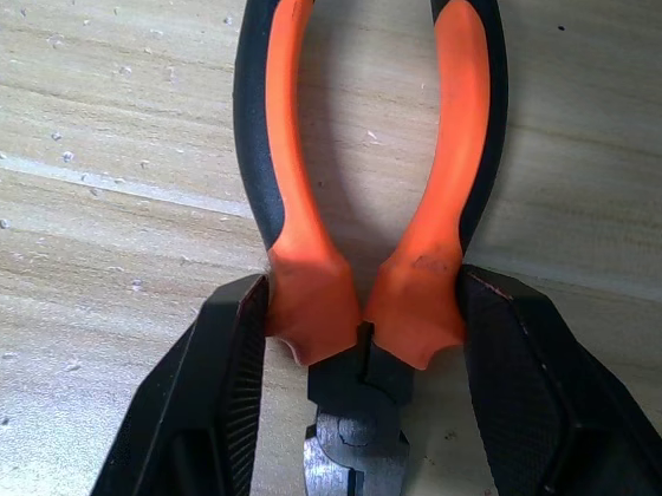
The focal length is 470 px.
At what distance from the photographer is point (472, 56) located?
0.100m

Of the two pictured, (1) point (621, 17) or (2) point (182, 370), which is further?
(1) point (621, 17)

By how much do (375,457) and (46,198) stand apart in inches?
3.80

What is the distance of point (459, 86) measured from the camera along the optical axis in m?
0.102

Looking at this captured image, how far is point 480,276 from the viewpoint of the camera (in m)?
0.089

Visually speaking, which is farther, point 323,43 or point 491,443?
point 323,43

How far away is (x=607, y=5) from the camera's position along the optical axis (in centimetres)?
12.4

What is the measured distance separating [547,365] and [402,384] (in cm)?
3.6

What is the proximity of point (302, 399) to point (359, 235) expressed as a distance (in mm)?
39

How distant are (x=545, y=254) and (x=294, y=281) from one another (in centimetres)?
6.2

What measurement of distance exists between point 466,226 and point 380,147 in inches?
1.13

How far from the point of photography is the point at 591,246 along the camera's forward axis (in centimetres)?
11.5

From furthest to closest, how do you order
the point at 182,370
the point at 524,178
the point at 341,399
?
the point at 524,178 → the point at 341,399 → the point at 182,370

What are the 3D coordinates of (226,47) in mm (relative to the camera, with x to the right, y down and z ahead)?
(-26, -50, 116)

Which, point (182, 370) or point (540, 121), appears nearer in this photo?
point (182, 370)

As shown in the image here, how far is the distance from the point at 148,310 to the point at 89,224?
0.083 ft

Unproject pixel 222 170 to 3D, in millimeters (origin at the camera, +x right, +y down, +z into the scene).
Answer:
(-26, -19, 112)

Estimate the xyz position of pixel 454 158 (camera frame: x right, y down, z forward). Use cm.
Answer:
(2.6, -1.9, 10.0)

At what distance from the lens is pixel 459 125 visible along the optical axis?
10.1cm

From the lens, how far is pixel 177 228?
0.362 ft

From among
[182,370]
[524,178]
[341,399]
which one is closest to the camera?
[182,370]

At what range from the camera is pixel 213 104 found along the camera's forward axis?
11.4 centimetres

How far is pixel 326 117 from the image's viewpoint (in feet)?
0.372
